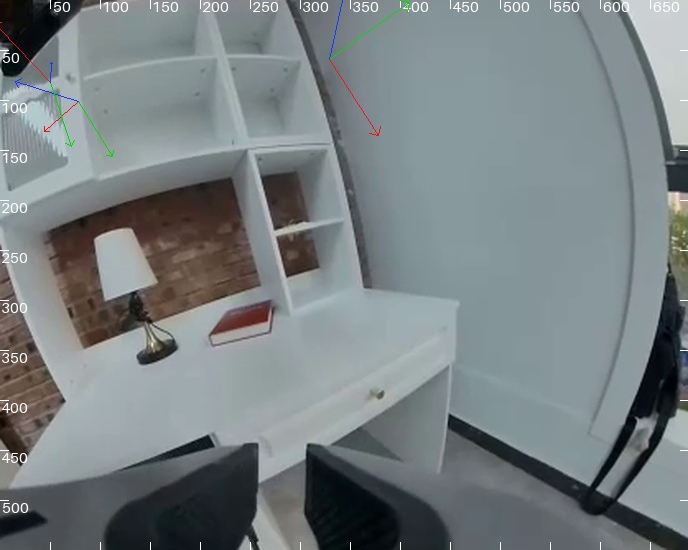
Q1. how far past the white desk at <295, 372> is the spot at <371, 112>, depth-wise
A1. About 576 mm.

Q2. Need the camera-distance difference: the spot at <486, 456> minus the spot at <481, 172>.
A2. It's 123 mm deeper.

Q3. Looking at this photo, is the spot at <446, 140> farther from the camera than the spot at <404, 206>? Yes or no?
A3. no

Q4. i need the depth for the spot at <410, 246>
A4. The spot at <410, 246> sits about 1051 mm away.

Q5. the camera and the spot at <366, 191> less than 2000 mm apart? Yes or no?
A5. yes

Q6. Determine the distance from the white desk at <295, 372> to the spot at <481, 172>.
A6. Around 803 mm.

